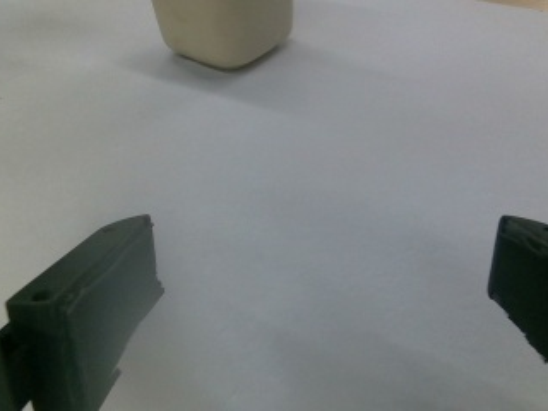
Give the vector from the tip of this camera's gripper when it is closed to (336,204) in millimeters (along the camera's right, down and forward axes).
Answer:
(16, -7, 59)

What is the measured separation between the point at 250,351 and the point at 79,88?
22.3cm

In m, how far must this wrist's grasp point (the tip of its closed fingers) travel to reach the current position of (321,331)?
0.042

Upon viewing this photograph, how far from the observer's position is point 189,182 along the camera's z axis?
7.38 inches

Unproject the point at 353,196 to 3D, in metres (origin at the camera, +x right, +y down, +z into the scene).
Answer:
(0.038, -0.004, 0.174)

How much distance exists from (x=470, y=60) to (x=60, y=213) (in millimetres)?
274

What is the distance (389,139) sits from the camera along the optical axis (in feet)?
0.661

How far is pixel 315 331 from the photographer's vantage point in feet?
0.428

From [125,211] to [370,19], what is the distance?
26.1cm

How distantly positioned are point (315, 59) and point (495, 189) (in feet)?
0.520

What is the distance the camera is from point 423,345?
0.124 metres

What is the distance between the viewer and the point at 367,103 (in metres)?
0.226

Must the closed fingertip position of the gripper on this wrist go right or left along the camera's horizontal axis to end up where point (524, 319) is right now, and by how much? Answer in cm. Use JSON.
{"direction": "right", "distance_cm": 4.1}

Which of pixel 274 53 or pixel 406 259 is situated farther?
pixel 274 53

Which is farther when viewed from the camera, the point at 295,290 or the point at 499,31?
the point at 499,31

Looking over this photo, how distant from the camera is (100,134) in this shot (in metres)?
0.220

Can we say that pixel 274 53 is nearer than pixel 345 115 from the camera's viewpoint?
No

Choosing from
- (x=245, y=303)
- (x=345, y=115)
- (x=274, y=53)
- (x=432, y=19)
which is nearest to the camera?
(x=245, y=303)

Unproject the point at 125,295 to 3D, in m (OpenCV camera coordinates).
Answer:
(-0.030, 0.018, 0.076)

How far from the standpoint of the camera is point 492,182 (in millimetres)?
175

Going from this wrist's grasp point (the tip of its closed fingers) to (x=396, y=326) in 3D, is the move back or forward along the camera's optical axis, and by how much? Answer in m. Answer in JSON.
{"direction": "forward", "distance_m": 0.018}

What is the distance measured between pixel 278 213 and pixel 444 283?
2.94 inches

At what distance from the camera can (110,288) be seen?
7.0 cm

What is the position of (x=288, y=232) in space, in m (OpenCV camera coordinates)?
(0.007, 0.012, 0.162)

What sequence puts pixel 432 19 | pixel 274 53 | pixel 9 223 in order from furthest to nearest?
pixel 432 19
pixel 274 53
pixel 9 223

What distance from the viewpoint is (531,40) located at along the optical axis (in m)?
0.275

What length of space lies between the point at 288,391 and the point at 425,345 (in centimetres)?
4.9
